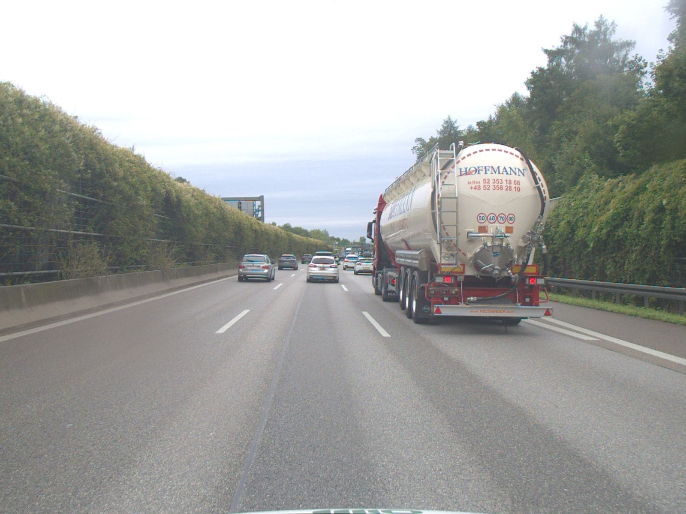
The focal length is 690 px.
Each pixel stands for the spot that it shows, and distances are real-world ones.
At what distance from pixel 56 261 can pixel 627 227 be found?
730 inches

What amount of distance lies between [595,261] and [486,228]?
56.5 feet

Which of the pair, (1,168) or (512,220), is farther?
(1,168)

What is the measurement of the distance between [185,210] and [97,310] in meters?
14.7

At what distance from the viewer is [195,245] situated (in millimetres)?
37181

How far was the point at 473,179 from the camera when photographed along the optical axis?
13.0 meters

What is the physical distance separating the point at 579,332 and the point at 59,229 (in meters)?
13.5

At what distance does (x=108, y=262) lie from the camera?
71.3 ft

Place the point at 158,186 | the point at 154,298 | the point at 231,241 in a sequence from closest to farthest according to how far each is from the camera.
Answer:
1. the point at 154,298
2. the point at 158,186
3. the point at 231,241

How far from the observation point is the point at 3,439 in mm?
5679

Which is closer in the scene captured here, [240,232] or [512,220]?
[512,220]

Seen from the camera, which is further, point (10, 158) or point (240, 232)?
point (240, 232)

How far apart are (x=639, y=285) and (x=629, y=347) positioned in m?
9.52

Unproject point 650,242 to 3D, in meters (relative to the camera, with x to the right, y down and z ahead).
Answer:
(10.08, -0.45, 22.85)

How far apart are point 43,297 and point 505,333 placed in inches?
392

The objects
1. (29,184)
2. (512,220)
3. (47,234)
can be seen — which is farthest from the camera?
(47,234)

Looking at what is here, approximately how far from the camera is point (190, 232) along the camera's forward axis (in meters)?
35.3

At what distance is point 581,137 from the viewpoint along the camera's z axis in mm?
35918

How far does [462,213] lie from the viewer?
13134 mm

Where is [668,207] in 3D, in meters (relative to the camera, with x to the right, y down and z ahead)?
(10.21, -1.47, 21.90)

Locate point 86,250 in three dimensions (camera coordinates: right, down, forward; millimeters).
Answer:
(-7014, -160, 18806)

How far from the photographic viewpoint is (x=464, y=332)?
13877 mm

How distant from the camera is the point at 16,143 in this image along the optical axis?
14.6 metres
